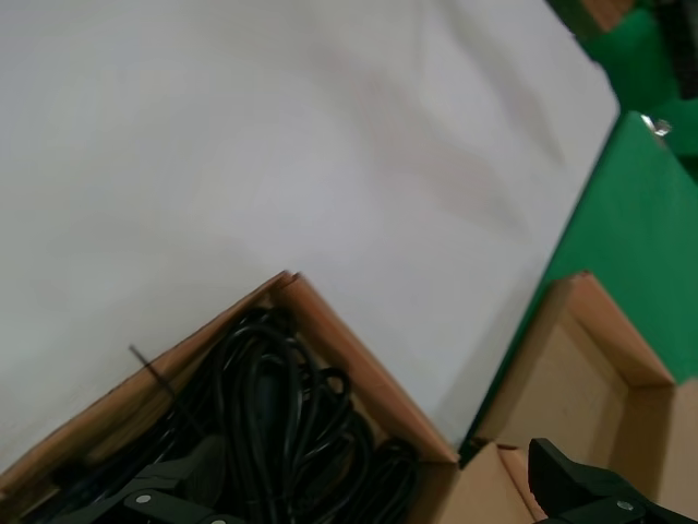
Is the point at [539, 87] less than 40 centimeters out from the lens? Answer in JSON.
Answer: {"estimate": false}
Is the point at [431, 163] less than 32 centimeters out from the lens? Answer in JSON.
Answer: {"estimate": false}
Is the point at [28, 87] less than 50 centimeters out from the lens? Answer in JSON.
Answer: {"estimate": true}
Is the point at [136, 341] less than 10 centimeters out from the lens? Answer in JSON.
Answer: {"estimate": false}
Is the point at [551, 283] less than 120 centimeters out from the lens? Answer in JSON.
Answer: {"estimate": true}
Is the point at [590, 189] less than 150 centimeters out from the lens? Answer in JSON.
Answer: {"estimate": true}
